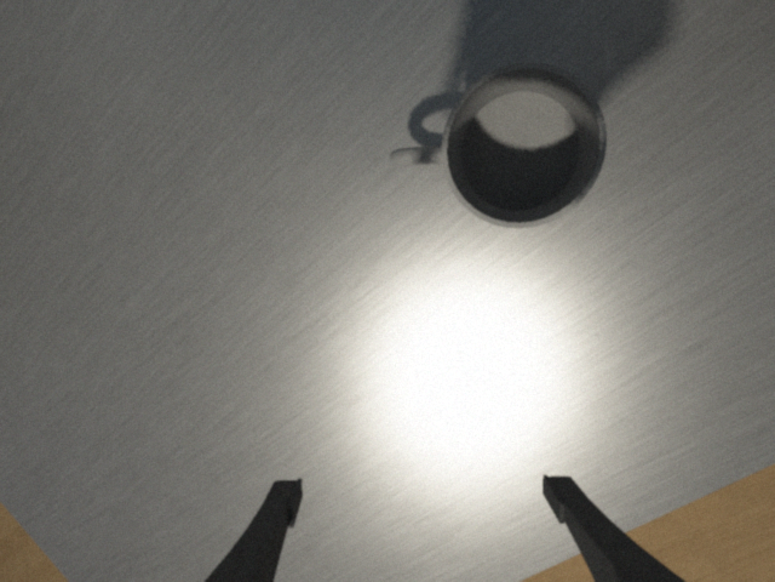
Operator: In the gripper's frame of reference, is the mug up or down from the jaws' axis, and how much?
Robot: 12.5 cm up
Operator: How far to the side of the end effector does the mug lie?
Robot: 7.9 cm to the right
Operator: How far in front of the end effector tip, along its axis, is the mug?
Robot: about 20.4 cm
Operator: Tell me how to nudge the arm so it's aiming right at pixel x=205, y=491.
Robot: 18.3 cm to the left and 18.1 cm down
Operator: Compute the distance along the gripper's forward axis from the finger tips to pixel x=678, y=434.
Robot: about 19.8 cm
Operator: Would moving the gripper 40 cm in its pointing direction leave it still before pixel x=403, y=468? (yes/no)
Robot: no
